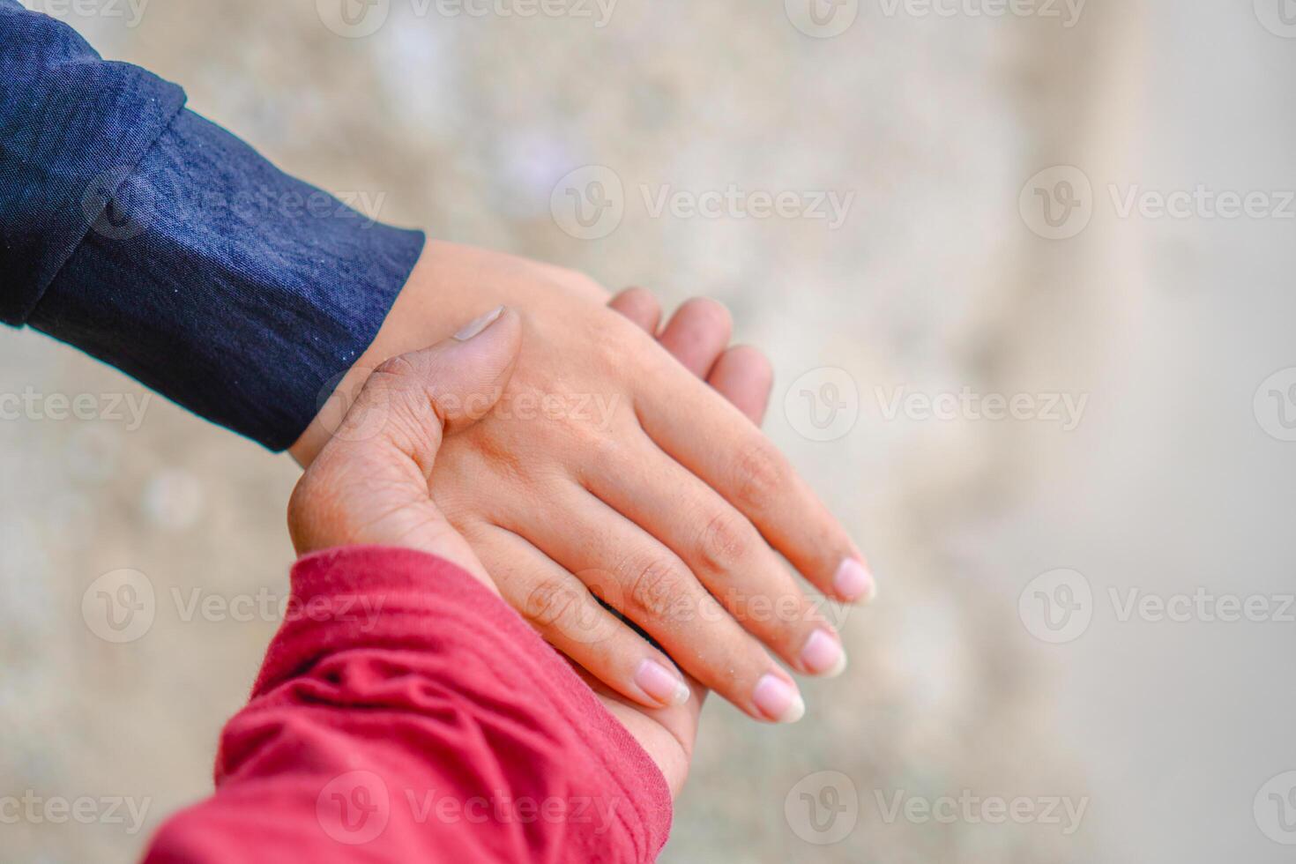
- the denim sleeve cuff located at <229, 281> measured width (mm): 83
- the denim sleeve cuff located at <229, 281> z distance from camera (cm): 37.5
